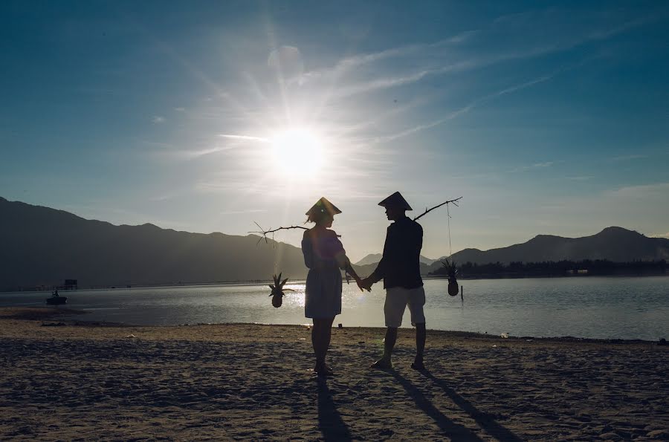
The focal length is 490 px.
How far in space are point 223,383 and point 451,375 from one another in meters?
3.49

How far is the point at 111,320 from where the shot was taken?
3956 centimetres

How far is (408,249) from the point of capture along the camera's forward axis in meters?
7.88

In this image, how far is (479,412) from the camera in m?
5.36

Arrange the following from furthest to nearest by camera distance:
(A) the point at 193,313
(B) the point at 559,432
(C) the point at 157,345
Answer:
1. (A) the point at 193,313
2. (C) the point at 157,345
3. (B) the point at 559,432

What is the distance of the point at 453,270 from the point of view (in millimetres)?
11352

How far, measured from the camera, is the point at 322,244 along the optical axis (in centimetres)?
775

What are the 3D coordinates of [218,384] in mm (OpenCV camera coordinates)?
(-1697, 2385, 7113)

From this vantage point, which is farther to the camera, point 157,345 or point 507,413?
point 157,345

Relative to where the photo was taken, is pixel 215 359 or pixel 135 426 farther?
pixel 215 359

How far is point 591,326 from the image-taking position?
97.7 ft

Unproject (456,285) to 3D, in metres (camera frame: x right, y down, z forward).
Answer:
(2.70, 1.43, 10.76)

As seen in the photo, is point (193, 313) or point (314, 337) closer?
point (314, 337)

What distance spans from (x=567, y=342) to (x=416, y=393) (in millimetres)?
16214

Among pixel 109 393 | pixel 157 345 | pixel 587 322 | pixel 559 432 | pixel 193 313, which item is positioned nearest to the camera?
pixel 559 432

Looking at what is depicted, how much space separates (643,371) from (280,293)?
6976mm

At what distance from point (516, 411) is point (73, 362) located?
8.16m

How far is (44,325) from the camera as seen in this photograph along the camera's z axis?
86.6 ft

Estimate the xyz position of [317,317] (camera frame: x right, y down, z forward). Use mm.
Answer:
(-273, 1511, 7629)

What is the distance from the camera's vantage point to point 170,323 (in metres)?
36.2

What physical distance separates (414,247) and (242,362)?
3.95 metres

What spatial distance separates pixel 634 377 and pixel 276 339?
10447mm

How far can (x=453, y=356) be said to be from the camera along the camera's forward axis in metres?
9.85
